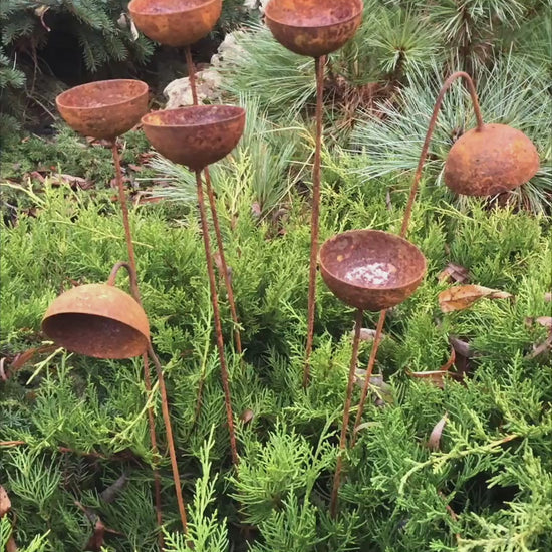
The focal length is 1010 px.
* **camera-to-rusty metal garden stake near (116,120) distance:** 98 centimetres
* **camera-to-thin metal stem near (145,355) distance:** 106 centimetres
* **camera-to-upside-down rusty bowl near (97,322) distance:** 92 centimetres
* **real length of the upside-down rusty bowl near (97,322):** 9 centimetres
